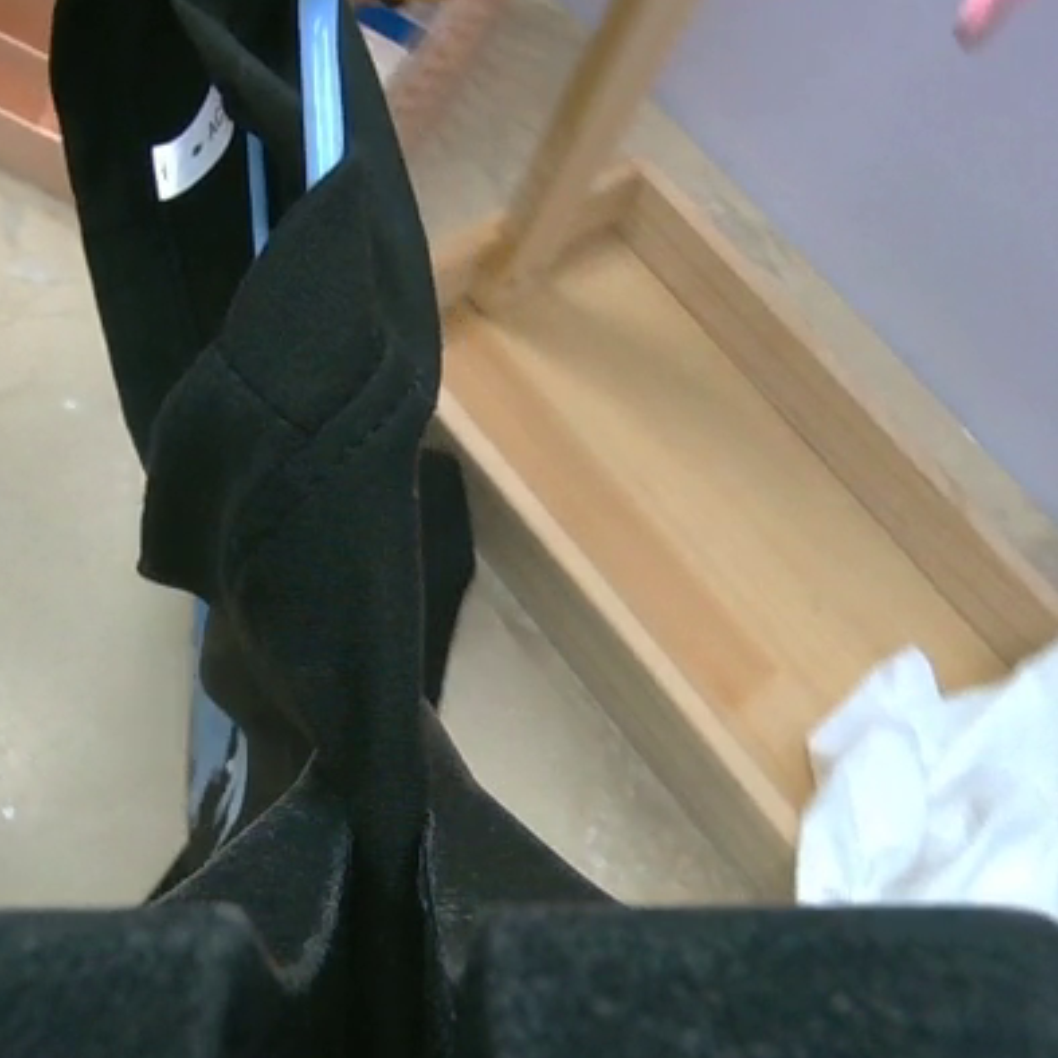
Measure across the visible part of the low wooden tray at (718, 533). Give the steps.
True size ≈ 32.3 cm
Opposite edges: (446, 248), (853, 684)
Size in the image = √((853 - 446)² + (684 - 248)²) = 596 px
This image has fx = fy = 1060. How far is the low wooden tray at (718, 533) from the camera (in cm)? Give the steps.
Distance from the camera = focal length × true size / size in the image = 1060 × 32.3 / 596 = 57.4 cm
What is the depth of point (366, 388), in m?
0.111
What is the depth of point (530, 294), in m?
0.633
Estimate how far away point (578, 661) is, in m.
0.532
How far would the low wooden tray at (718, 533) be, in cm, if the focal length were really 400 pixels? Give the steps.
Distance from the camera = focal length × true size / size in the image = 400 × 32.3 / 596 = 21.7 cm
